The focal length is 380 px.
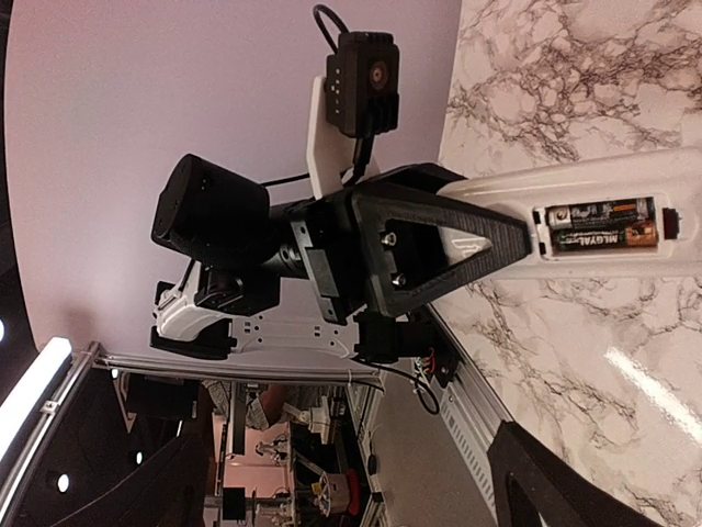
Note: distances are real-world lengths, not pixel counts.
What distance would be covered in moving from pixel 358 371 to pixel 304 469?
3.070 m

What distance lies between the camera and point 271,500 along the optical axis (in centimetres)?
279.4

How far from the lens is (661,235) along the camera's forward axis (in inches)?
3.99

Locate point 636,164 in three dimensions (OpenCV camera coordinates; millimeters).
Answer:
(104, -34, 103)

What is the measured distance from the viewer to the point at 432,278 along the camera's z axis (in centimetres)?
17.4

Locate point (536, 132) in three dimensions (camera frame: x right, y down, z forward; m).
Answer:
(0.232, -0.153, 0.393)

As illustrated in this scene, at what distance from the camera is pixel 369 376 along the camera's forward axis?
2.957 feet

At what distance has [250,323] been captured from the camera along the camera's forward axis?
0.534 metres

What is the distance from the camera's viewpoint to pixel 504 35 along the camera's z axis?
1.462ft

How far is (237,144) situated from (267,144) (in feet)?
0.187

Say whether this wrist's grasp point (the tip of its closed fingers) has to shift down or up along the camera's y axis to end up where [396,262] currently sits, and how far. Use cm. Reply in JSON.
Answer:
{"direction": "up", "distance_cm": 5.0}

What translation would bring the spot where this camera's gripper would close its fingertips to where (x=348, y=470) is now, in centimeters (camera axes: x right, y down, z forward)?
(3.9, 136.4, 219.9)

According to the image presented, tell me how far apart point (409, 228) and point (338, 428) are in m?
1.378

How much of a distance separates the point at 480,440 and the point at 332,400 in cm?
99.1

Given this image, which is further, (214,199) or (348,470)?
(348,470)

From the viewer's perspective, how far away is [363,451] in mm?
987

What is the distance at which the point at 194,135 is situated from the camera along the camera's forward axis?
2.164ft

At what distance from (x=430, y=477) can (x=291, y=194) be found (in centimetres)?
58.9

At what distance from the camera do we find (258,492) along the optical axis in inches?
128.70

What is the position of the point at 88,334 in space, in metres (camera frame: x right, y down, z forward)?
(-0.616, 0.178, 0.765)

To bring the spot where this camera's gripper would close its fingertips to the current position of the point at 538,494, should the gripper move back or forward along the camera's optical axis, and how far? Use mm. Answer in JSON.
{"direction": "back", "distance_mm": 27}

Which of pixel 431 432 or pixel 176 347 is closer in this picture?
pixel 176 347

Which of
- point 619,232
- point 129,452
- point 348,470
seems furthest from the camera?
point 129,452

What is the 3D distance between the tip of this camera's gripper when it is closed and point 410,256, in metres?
0.106

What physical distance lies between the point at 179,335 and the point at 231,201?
0.317 m

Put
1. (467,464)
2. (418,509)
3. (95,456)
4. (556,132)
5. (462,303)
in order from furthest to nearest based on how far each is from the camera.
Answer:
(95,456) > (418,509) > (462,303) > (467,464) > (556,132)

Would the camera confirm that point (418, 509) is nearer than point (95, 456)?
Yes
